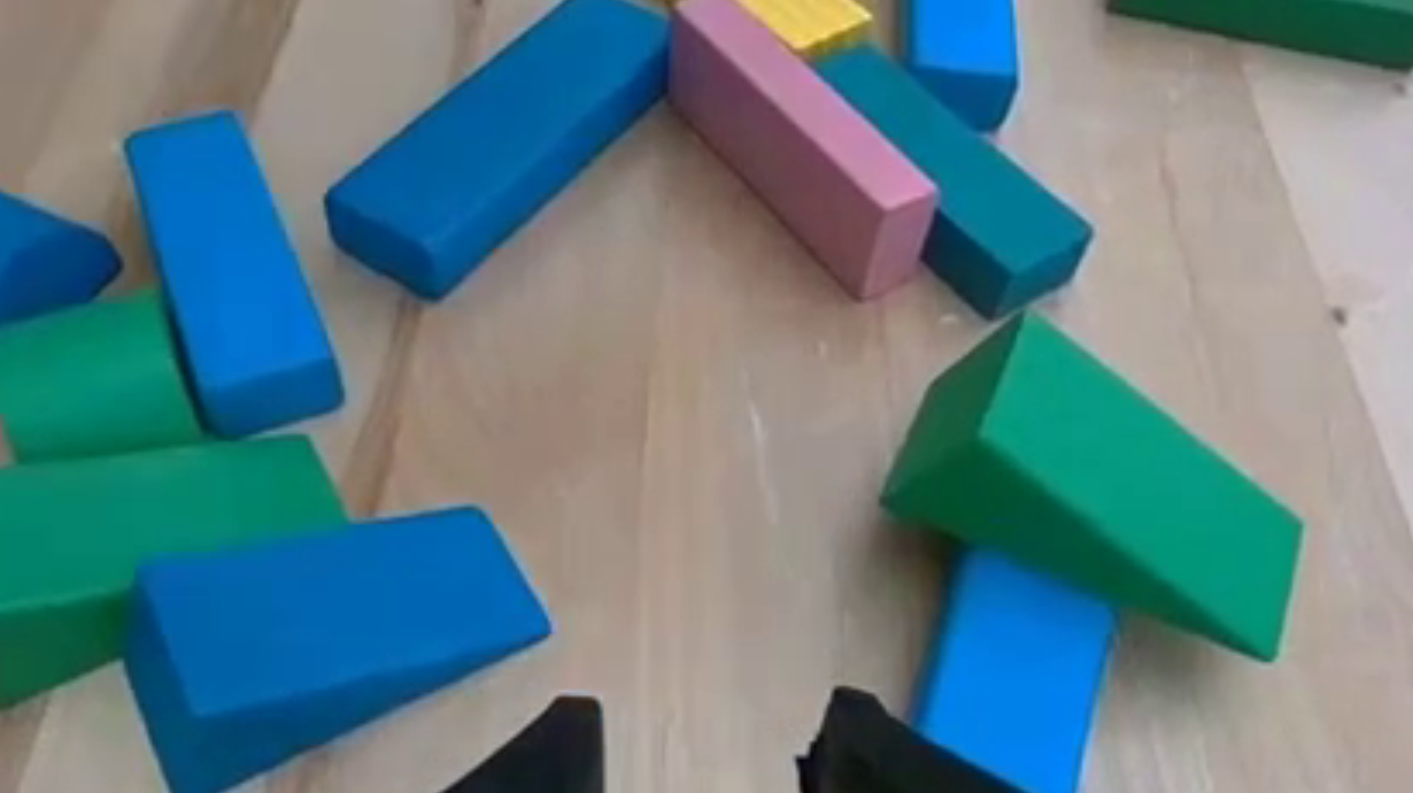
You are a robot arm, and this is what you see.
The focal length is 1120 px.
The span of the green block seen at (1052, 470) along its longest direction is 2.5 inches.
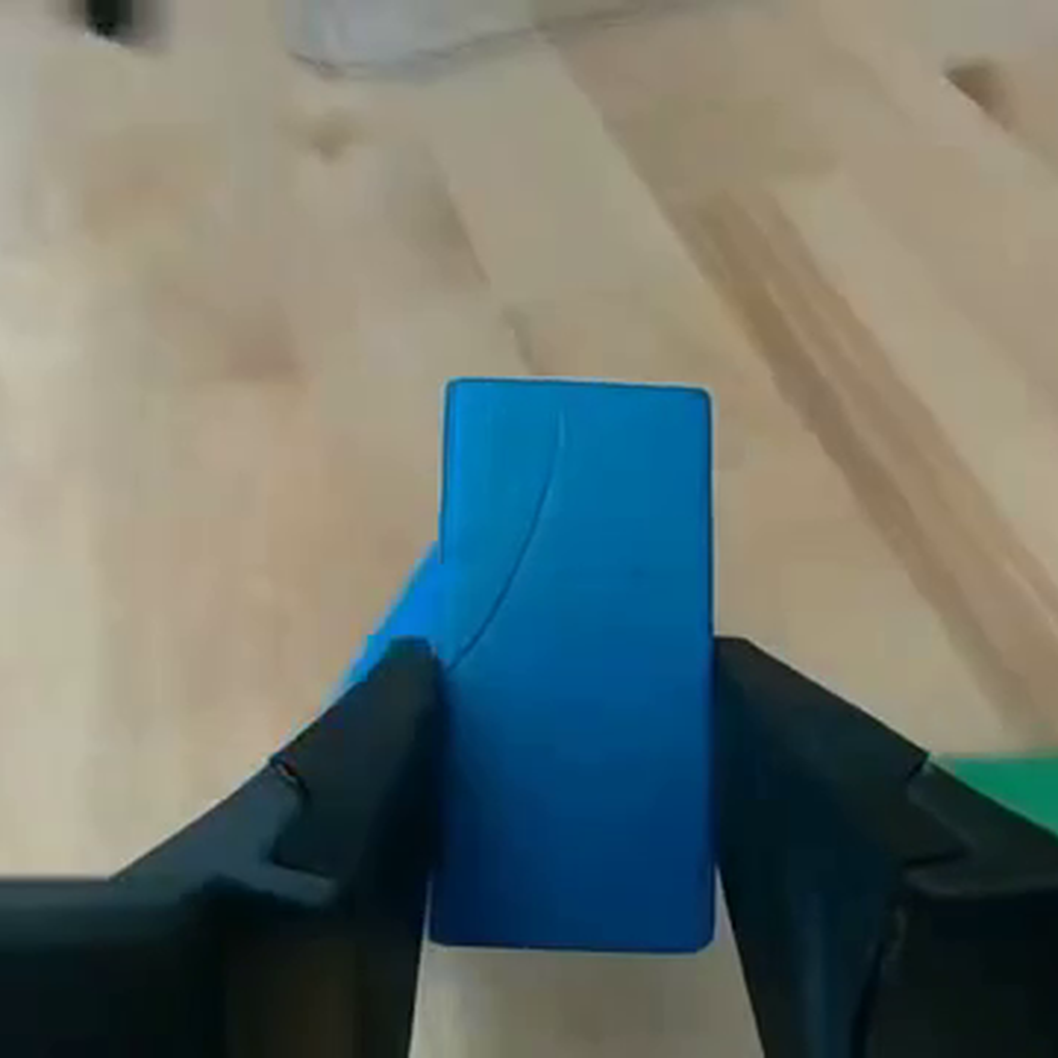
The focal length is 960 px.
The span of the shorter blue block seen at (574, 868) along its longest direction is 2.3 inches.
